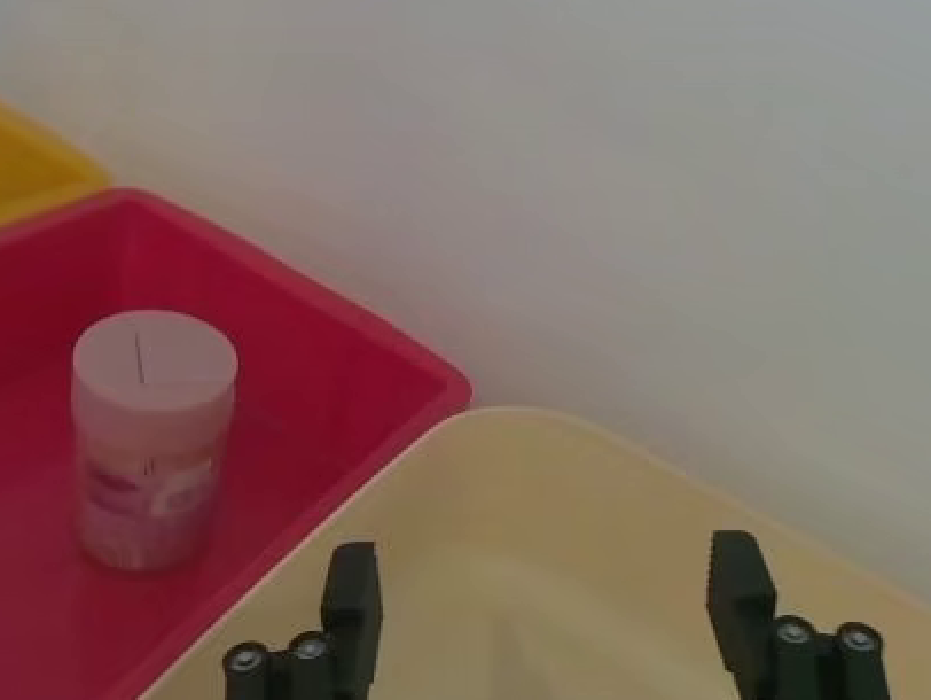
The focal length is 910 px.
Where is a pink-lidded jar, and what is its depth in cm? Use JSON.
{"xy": [152, 370], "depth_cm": 27.1}
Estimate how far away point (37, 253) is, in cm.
33.6
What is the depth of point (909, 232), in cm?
28.7
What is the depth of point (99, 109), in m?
0.439
